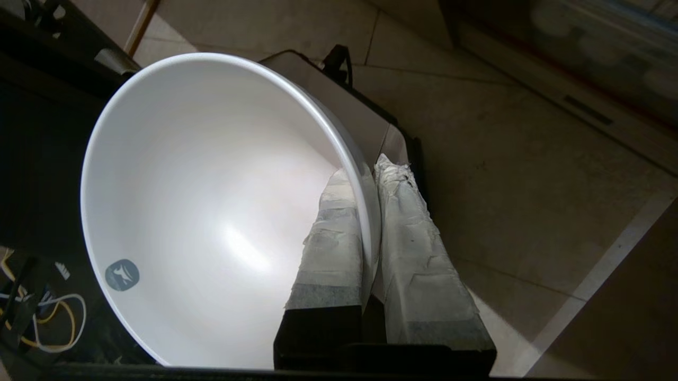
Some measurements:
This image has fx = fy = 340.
Operator: Estimate how far from the lens the spot at pixel [150, 39] is. Tell me briefly.
Robot: The depth of the spot at pixel [150, 39] is 99.9 centimeters.
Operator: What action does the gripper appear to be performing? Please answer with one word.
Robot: Grasping
Operator: Work out how far the tiled floor at [529, 158] is from the camera's viewpoint. Use a full sentence.
Robot: From the lens, the tiled floor at [529, 158] is about 59.3 centimeters away.
Operator: Which is nearest the camera out of the spot at pixel [490, 92] and the spot at pixel [637, 34]? Use a full sentence.
Robot: Looking at the spot at pixel [490, 92] and the spot at pixel [637, 34], the camera sits closer to the spot at pixel [637, 34].
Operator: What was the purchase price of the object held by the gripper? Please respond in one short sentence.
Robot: The price cannot be determined from the photo.
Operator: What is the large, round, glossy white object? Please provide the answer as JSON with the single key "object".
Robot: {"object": "bowl"}
